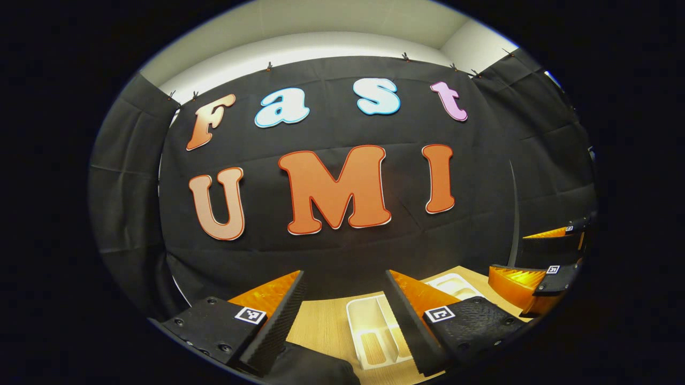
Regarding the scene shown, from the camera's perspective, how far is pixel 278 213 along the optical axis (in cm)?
57.1

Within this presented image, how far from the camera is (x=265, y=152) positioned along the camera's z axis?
561mm

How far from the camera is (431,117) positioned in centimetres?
59.5

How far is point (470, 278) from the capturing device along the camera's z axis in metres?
0.516

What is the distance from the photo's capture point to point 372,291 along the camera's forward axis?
24.87 inches

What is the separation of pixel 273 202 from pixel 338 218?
23.9 cm

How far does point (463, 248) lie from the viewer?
0.658m

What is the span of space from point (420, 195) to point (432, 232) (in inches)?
7.48

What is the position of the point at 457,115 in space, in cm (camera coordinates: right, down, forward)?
(56.6, -45.2, 60.8)

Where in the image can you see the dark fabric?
(316,369)

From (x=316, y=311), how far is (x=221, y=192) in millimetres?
666

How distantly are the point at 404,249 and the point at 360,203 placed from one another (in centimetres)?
29.0

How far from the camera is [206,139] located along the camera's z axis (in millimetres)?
553

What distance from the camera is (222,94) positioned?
1.797 ft

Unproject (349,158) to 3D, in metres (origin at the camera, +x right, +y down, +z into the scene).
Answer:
(0.022, -0.148, 0.571)
